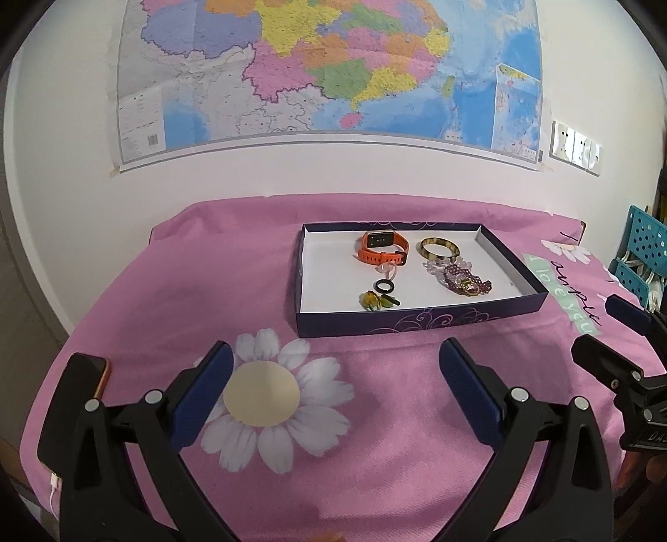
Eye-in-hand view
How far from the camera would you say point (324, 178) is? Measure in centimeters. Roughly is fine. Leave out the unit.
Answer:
44
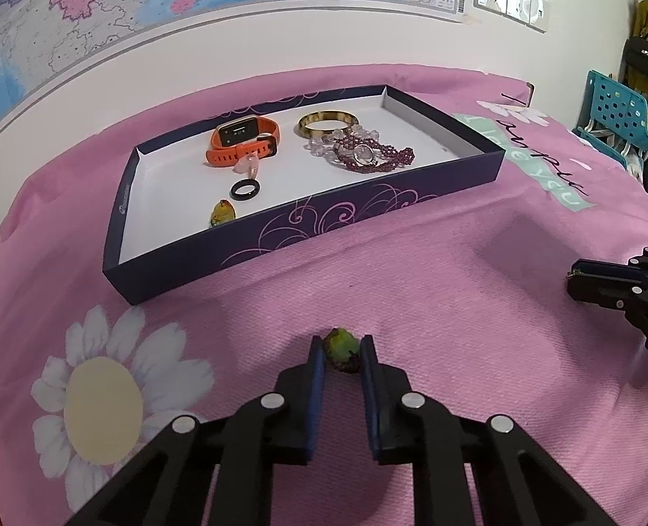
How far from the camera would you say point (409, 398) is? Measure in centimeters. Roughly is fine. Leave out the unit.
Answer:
8
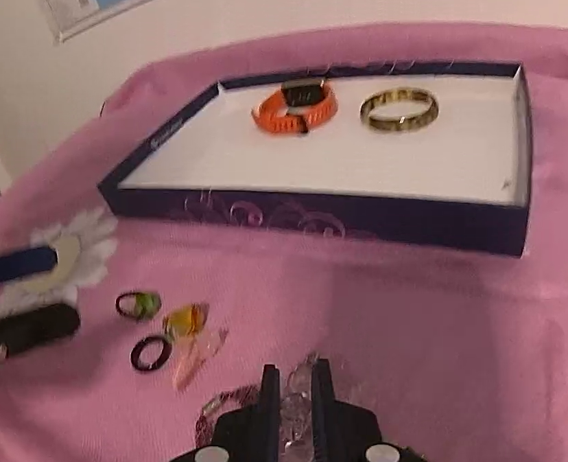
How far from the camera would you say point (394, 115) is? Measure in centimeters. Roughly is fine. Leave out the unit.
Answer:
32
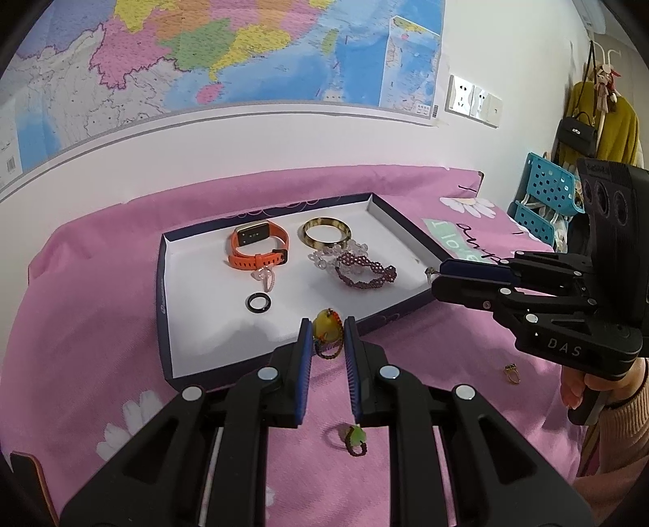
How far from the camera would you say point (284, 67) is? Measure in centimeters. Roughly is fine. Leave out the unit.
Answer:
27
